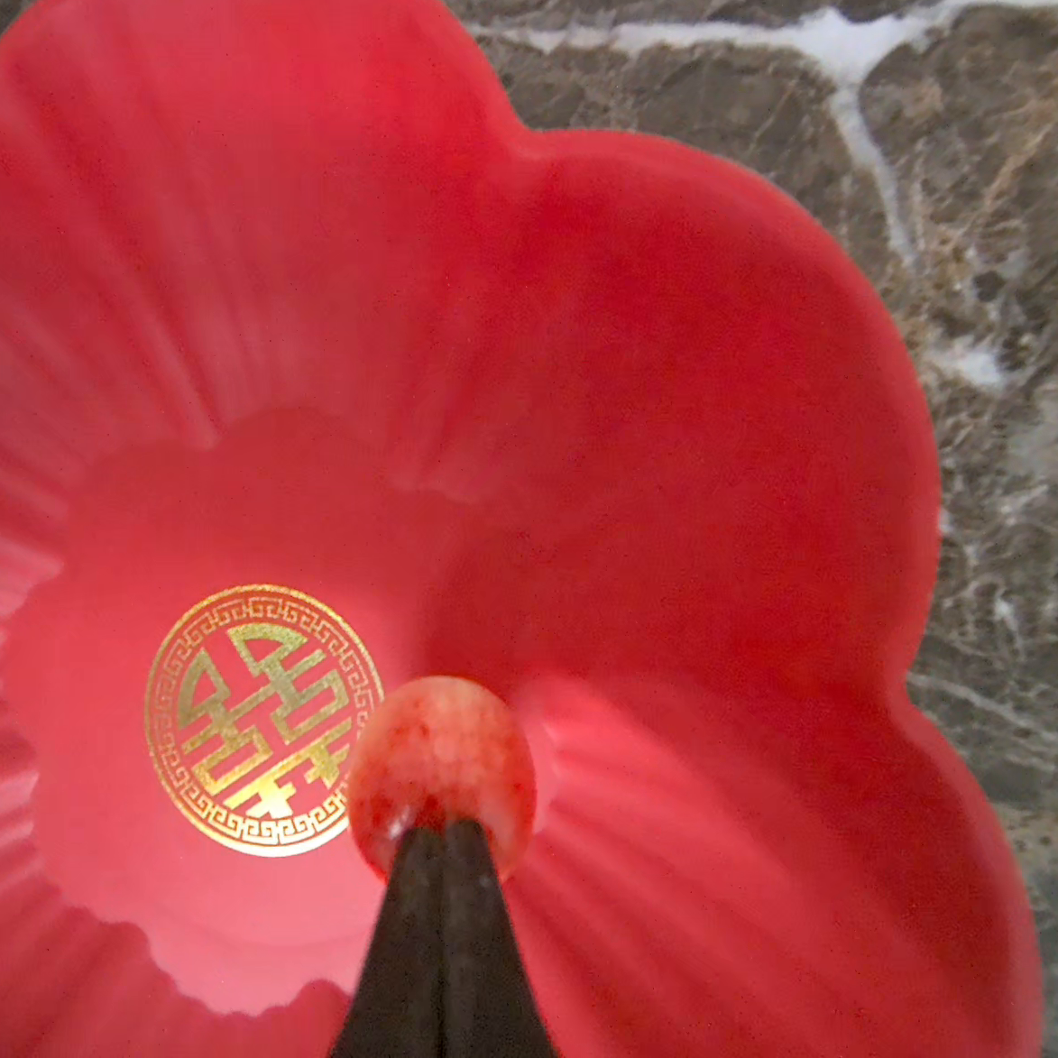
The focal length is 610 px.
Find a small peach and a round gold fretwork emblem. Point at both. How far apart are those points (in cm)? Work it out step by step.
Small peach: pixel (435, 754), depth ≈ 10.0 cm
Round gold fretwork emblem: pixel (226, 717), depth ≈ 14.5 cm
Difference in the image plane ≈ 5.1 cm
Depth difference = 14.5 - 10.0 = 4.5 cm
Distance = √(difference in the image plane² + depth difference²) = √(5.1² + 4.5²) = 6.8 cm
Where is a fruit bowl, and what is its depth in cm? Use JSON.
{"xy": [750, 255], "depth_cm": 8.3}
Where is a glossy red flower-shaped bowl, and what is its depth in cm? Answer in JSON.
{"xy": [234, 255], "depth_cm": 12.1}
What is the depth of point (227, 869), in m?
0.146
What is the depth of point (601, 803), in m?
0.126
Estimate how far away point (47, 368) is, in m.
0.134
